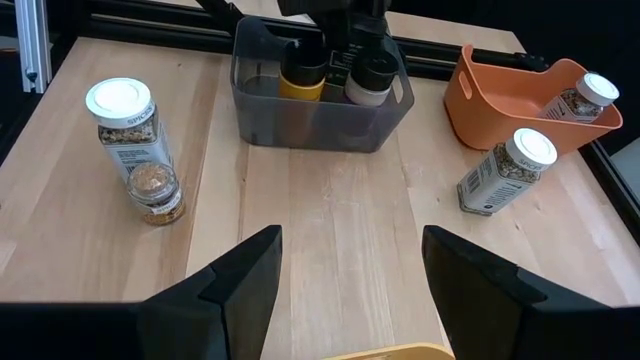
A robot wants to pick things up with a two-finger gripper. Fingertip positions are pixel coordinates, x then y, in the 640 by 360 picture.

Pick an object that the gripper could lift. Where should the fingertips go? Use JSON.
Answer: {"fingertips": [[81, 145], [178, 129]]}

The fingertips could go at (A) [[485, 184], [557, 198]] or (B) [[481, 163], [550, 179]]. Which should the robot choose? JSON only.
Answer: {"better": "B", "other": "slips"}

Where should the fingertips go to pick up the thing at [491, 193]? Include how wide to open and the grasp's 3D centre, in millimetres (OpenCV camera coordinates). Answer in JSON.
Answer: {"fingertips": [[486, 139], [543, 189]], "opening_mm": 74, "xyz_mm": [199, -18, 334]}

